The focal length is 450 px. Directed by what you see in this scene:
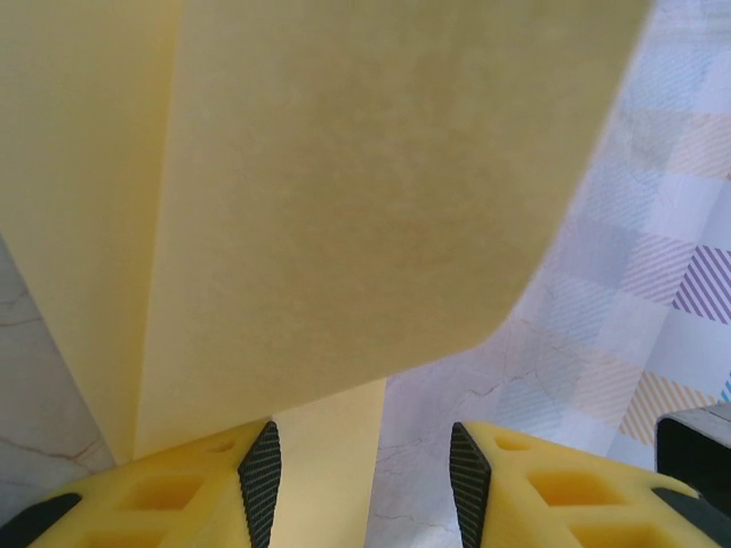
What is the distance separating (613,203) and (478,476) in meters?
0.20

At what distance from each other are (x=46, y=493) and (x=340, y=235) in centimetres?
6.1

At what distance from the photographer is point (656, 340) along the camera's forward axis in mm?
510

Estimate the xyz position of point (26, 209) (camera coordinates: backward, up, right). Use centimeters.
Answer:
(-5.2, 0.8, -3.9)

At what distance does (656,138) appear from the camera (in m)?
0.24

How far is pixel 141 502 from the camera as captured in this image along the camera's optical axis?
0.218 ft

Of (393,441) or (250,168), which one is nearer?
(250,168)

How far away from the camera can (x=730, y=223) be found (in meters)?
0.55

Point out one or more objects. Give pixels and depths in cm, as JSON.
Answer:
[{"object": "yellow paper", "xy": [366, 206], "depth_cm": 8.4}]

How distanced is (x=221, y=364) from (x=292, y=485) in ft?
0.14

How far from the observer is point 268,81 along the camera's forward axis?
66 millimetres

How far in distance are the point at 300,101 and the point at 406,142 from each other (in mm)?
23

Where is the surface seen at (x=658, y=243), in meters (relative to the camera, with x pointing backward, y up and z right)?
(-0.343, 0.025, 0.231)

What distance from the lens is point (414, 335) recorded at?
10.9 cm

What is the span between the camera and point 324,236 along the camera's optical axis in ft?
0.27

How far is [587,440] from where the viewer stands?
1.277 feet

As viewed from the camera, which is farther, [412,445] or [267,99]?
[412,445]

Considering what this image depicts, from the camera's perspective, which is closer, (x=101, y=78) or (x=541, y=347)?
(x=101, y=78)
